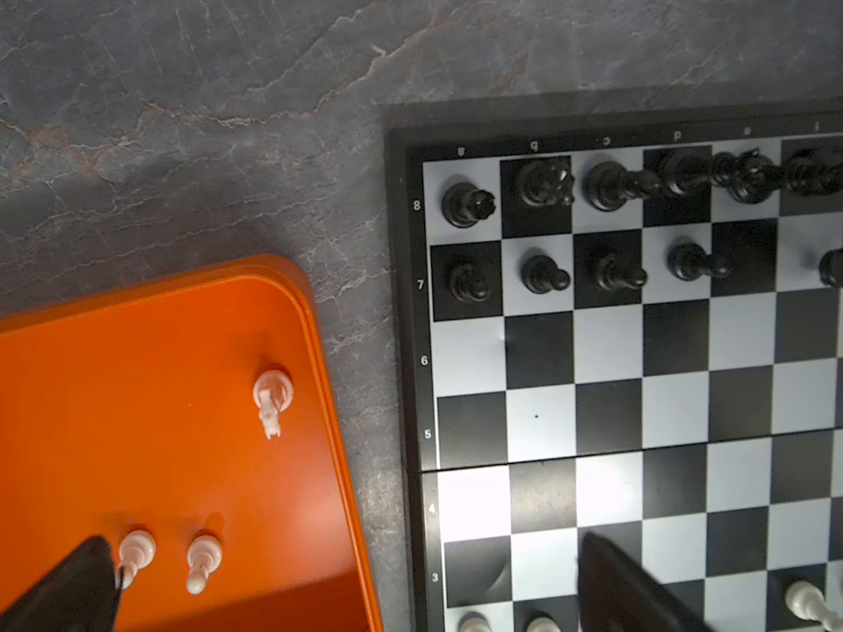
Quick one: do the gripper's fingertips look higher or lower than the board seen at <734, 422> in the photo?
Lower
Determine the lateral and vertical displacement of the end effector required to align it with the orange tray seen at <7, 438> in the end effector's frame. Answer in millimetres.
151 left, then 75 down
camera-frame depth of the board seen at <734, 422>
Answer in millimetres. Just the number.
233
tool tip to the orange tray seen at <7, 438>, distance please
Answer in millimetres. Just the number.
202
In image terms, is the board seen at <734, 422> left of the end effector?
Nope
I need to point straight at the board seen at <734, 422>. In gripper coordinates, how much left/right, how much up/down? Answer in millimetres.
182 right, then 74 down
